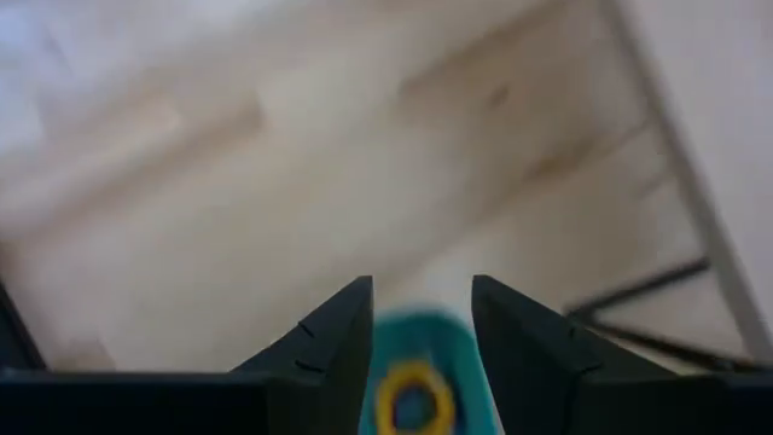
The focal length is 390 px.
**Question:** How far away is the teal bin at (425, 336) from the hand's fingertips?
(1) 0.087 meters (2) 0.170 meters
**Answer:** 2

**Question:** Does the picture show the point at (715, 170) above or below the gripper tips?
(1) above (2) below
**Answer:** 1

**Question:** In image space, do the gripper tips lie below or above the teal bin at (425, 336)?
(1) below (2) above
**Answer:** 2

